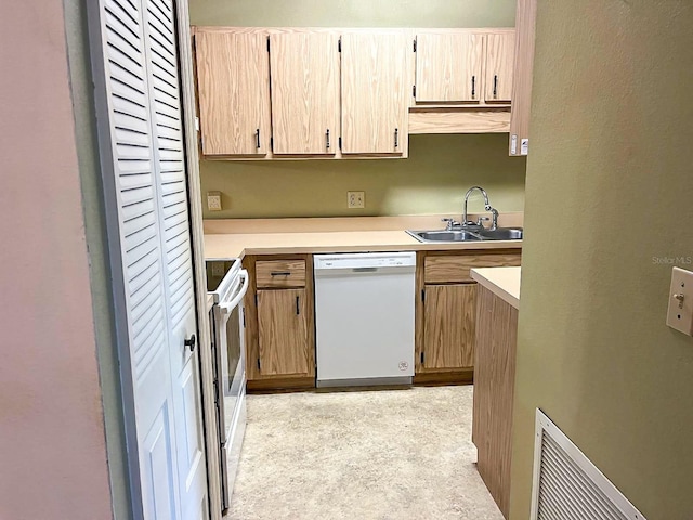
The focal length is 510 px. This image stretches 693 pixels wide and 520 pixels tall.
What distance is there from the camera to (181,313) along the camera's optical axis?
51.7 inches

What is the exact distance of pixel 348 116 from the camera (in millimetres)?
3031

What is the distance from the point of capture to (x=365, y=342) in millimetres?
3010

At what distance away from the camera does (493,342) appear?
1.97 metres

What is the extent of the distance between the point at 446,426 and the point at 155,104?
7.11ft

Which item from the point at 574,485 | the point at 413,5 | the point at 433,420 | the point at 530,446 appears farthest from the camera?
the point at 413,5

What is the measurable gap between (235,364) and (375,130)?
63.6 inches

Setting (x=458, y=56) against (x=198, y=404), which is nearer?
(x=198, y=404)

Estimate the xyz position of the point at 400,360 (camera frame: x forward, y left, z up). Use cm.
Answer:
(304, -32, -60)

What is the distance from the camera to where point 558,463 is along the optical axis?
132 cm

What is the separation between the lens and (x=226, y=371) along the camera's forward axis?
202 cm

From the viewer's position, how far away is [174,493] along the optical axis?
3.92ft

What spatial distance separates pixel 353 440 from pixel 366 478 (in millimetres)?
313

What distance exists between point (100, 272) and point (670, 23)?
1.02 meters

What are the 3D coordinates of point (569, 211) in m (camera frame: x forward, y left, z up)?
(1.23, -0.54, 0.12)

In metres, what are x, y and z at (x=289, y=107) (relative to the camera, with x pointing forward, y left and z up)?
(3.00, 0.33, 0.90)

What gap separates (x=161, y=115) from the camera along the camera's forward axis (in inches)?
46.8

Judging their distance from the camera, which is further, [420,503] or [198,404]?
[420,503]

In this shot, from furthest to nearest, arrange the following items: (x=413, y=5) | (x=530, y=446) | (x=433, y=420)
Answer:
(x=413, y=5)
(x=433, y=420)
(x=530, y=446)

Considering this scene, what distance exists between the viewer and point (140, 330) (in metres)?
0.93

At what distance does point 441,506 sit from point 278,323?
134cm

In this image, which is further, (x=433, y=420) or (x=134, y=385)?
(x=433, y=420)

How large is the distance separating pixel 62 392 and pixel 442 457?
77.2 inches
